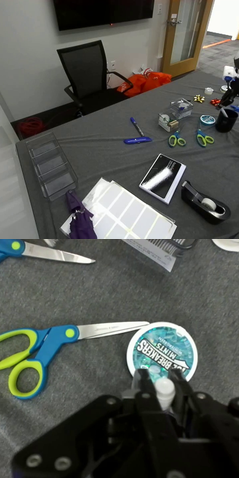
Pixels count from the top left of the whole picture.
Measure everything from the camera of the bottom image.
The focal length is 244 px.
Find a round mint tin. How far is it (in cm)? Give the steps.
Position in the image: (162, 345)
Edges: (126, 353), (197, 350)
Size in pixels = √((197 − 126)² + (353 − 350)²) = 71 px
Actual size ≈ 7.8 cm
Distance from the camera = focal length × actual size / size in pixels = 244 × 7.8 / 71 = 26.8 cm
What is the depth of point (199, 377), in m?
0.287
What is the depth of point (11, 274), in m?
0.294
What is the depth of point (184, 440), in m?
0.097
